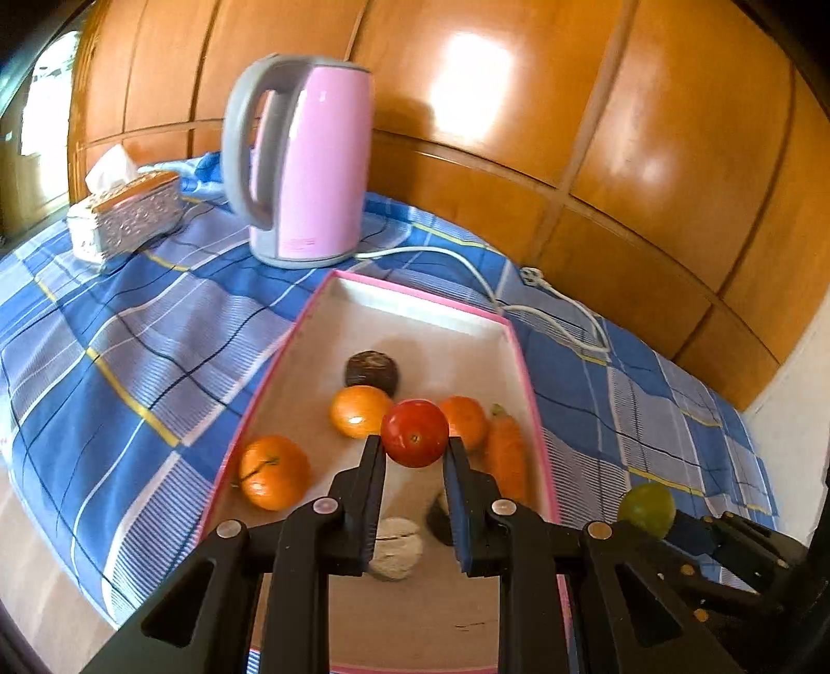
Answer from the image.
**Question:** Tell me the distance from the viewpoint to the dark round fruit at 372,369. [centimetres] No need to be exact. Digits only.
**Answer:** 22

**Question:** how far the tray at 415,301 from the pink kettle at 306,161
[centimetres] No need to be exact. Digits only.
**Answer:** 18

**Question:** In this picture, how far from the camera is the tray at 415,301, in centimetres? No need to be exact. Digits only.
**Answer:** 31

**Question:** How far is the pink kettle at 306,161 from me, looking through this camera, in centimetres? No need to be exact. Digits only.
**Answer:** 26

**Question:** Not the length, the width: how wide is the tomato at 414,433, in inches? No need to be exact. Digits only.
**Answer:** 1

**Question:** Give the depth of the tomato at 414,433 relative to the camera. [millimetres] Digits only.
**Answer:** 108

